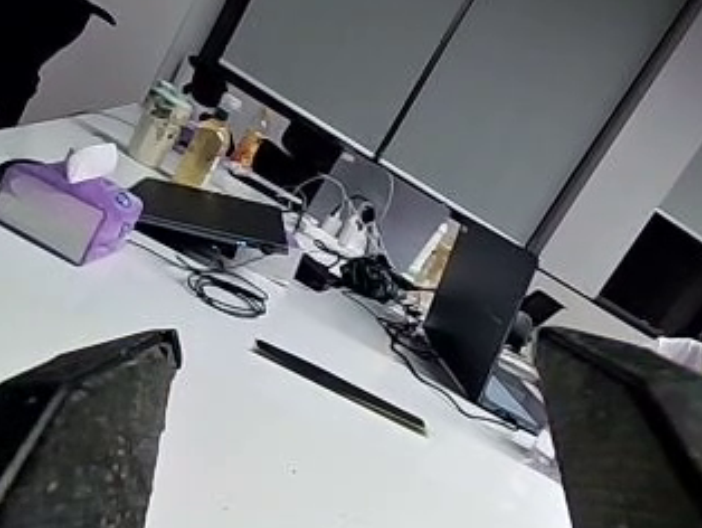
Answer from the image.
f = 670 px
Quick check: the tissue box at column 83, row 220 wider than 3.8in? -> no
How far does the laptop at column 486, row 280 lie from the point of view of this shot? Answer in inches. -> 40.7in
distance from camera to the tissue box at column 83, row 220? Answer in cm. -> 59.3cm
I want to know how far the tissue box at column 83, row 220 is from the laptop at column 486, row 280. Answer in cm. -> 63.1cm
